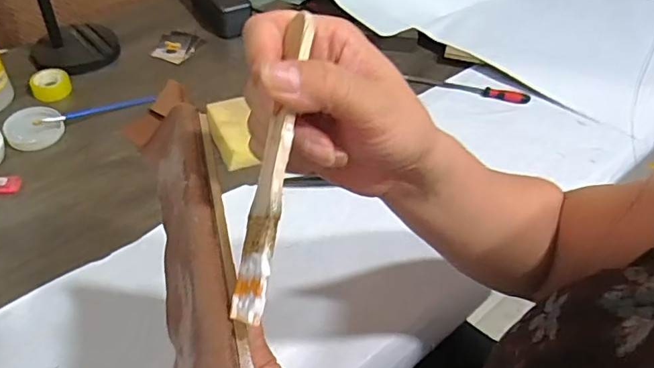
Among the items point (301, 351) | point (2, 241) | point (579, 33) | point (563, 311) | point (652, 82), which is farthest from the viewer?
point (579, 33)

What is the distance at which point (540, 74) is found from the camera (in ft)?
2.580

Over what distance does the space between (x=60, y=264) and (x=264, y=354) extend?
0.351 metres

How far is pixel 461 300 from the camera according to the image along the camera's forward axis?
20.80 inches

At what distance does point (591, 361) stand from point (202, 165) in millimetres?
229

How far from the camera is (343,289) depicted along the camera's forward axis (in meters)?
0.508

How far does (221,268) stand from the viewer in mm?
239

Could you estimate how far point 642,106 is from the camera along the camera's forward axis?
2.494ft

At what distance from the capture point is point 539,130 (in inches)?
28.42

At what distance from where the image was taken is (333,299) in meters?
0.500

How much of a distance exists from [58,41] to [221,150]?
1.052 ft

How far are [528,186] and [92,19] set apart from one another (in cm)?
73.3

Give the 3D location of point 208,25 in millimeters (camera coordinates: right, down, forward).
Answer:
(-190, -250, 817)

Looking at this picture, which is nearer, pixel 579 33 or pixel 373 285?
pixel 373 285

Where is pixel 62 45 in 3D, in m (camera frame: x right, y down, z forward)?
(-0.385, -0.200, 0.722)

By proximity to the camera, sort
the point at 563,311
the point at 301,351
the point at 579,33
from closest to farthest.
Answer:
the point at 563,311 < the point at 301,351 < the point at 579,33

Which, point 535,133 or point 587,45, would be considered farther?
point 587,45

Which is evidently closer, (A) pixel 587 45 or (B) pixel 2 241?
(B) pixel 2 241

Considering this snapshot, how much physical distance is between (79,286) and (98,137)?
232 mm

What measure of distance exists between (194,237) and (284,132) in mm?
72

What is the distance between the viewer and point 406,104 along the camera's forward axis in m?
0.264

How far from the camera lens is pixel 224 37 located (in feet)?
2.670

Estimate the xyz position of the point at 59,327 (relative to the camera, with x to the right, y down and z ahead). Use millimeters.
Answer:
(-250, 133, 442)
